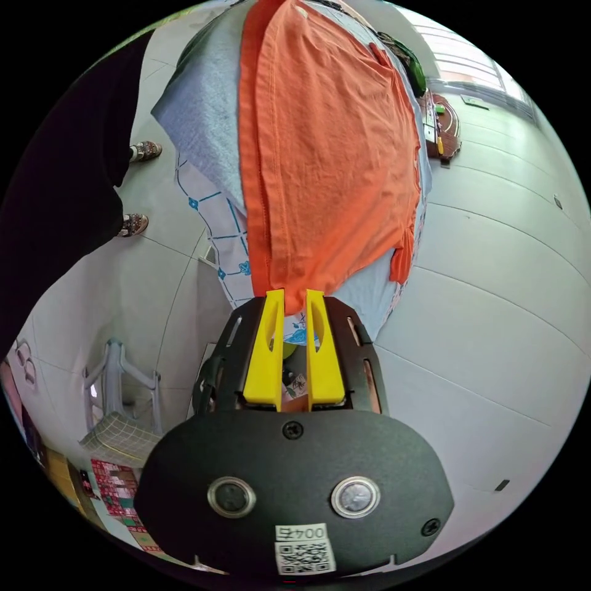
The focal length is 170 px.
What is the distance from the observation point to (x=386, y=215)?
335 millimetres

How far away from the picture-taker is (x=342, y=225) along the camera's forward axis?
0.770 feet

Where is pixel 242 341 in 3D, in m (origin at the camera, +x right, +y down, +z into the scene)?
(-0.027, 0.021, 0.079)

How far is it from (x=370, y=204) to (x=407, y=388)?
3.149 ft

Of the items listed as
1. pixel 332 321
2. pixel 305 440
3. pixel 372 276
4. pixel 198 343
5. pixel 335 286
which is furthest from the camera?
pixel 198 343

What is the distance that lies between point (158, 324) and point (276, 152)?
3.464 feet

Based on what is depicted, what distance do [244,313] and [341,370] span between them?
0.198 ft

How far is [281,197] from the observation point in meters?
0.151

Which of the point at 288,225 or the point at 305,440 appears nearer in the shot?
the point at 305,440

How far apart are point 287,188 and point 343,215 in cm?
11.0

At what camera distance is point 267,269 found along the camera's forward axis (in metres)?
0.185

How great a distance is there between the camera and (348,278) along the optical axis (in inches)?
12.31

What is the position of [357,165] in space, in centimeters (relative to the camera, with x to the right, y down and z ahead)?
(9.6, -21.0, 21.1)

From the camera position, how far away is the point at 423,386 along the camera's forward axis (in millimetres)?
708

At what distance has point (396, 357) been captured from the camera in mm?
861

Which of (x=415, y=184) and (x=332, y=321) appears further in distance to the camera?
(x=415, y=184)

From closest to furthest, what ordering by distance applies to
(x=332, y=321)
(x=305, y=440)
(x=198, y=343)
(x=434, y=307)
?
(x=305, y=440) < (x=332, y=321) < (x=434, y=307) < (x=198, y=343)

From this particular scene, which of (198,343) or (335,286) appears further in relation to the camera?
(198,343)

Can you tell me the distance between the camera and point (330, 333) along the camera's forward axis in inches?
3.35

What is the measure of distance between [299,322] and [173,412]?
1413 mm

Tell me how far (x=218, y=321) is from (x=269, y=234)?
1.066 m

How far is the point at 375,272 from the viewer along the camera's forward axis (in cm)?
42.2

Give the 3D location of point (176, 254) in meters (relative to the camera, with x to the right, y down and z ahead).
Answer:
(-0.657, -0.244, 0.787)
